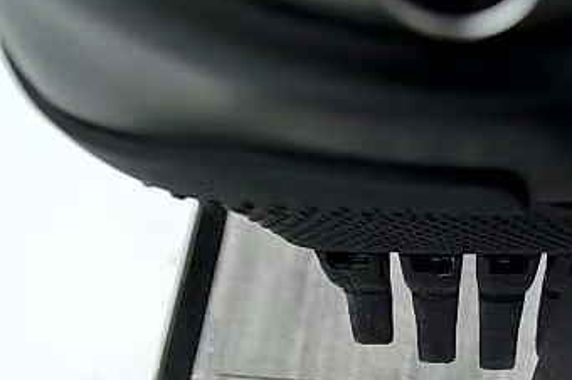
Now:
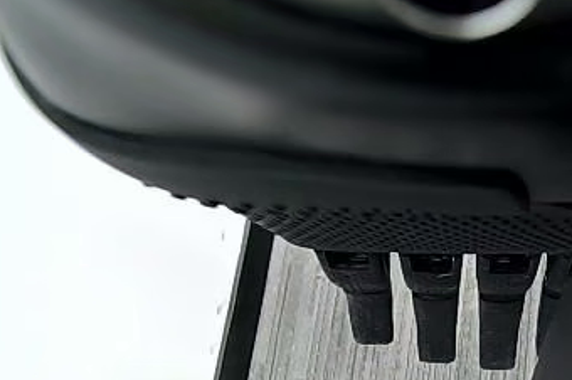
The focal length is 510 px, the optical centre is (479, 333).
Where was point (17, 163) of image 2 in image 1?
out of view
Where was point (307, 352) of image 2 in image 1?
[264, 308]
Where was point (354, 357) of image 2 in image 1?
[312, 312]
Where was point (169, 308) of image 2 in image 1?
[117, 256]
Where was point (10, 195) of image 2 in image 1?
out of view
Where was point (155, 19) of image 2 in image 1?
on the gripper
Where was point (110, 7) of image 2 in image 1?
on the gripper
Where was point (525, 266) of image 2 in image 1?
on the gripper
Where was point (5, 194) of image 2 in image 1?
out of view
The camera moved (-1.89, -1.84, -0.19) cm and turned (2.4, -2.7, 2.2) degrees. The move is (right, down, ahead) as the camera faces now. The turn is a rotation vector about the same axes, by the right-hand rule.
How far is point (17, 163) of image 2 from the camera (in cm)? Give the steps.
Match in image 1: out of view, so can't triangulate
Depth ~ 46.0 cm
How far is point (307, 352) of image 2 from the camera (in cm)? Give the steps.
Match in image 1: (264, 308)
Lens distortion: small
Corrected for the turn = (264, 308) rotated by (-2.4, 2.7, -2.2) degrees = (292, 337)
Shift in x = 292 - 307 = -15 px
Pixels from centre = 292 - 479 = -187 px
Depth = (focal length * move right - pixels from centre * move ahead) / shift = (510 * (-1.89) - (-187) * (-0.19)) / (-15) = (-963.9 - 35.53) / (-15) = -999.43 / (-15) = 66.6 cm
